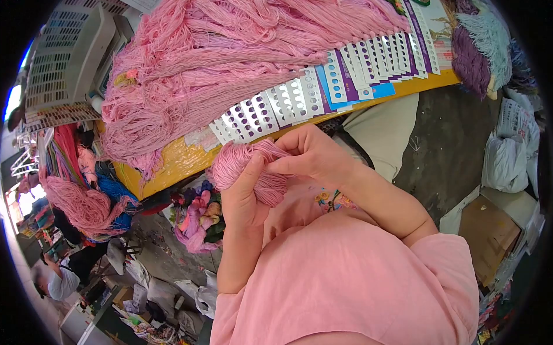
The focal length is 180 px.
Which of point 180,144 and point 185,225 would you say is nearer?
point 180,144

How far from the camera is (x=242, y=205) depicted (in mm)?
207

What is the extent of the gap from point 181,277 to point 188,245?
3.328ft

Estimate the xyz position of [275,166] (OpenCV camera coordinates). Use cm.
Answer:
(-0.1, -0.6, 20.4)

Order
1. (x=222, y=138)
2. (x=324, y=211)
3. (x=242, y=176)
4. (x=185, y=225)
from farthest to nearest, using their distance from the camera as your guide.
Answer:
1. (x=185, y=225)
2. (x=222, y=138)
3. (x=324, y=211)
4. (x=242, y=176)

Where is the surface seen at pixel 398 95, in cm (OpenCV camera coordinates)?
(24.2, -15.3, 27.4)

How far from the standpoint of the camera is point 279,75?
0.28m

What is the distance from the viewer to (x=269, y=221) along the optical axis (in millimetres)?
328

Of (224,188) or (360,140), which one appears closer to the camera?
(224,188)

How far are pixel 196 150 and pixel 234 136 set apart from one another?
3.88 inches

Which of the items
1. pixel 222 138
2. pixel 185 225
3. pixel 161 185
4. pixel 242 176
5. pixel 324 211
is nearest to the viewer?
pixel 242 176

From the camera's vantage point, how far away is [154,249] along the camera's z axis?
4.425 feet

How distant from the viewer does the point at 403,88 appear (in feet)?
0.87

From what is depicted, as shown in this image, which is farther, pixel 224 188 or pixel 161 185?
pixel 161 185

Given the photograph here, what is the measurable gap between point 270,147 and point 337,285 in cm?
18.4

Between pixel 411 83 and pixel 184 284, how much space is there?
2.21 metres

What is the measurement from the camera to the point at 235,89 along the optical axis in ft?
0.94

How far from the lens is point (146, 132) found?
31.8cm

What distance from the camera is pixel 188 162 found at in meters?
0.38

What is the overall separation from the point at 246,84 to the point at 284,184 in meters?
0.18

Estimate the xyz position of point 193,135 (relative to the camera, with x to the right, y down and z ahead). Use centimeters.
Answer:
(-18.1, -8.0, 35.8)

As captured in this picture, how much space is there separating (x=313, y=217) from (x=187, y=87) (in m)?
0.32

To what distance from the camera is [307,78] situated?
0.29 m
